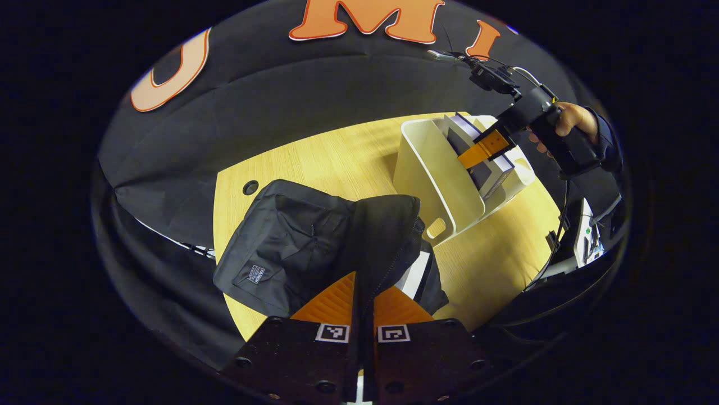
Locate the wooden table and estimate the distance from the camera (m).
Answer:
(314, 157), 0.507 m

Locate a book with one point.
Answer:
[414,274]

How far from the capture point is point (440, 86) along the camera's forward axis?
1.413 feet

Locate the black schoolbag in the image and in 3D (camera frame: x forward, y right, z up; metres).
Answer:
[292, 236], at (0.327, -0.128, -0.067)

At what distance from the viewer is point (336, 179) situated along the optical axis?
18.40 inches

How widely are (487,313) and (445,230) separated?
0.314 meters

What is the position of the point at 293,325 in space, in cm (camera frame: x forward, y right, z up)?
(6.5, -3.2, -6.6)

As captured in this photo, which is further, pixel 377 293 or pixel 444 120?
pixel 444 120

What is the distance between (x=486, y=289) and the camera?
1.047 ft

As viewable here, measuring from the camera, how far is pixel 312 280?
0.987ft

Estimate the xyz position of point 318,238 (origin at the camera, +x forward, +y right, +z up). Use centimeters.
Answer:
(33.5, -7.8, -7.0)

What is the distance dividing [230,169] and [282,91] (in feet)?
1.189

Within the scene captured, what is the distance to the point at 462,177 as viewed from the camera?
0.315 meters

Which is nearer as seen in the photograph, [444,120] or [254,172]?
[444,120]

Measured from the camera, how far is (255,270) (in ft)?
0.906

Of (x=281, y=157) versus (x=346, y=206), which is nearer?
(x=346, y=206)

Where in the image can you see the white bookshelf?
(432, 169)

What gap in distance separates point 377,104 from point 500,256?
24.75 inches

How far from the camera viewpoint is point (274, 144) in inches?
19.87

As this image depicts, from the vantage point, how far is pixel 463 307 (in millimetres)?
303

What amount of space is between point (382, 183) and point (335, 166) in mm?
144
